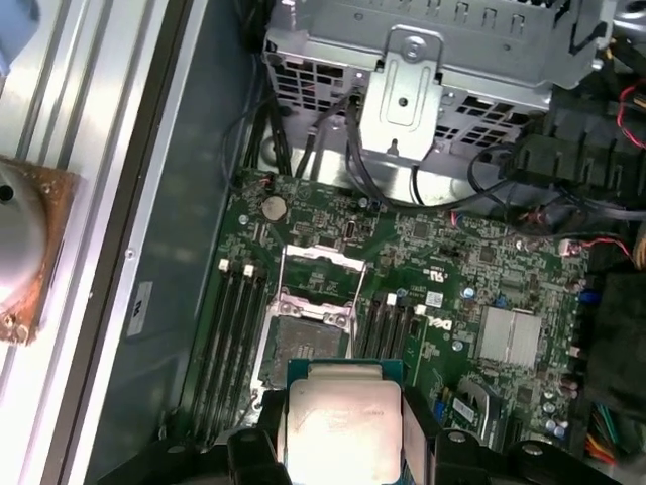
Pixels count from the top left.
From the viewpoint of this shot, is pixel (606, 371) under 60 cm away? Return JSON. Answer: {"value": true}
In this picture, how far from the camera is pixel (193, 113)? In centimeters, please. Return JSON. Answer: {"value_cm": 21.8}
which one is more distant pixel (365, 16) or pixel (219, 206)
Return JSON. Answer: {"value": "pixel (219, 206)"}
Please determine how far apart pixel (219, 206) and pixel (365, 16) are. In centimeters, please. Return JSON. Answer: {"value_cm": 17.5}
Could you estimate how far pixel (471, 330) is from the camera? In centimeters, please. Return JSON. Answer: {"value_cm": 32.7}
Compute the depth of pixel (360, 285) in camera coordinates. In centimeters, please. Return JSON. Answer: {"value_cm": 32.8}
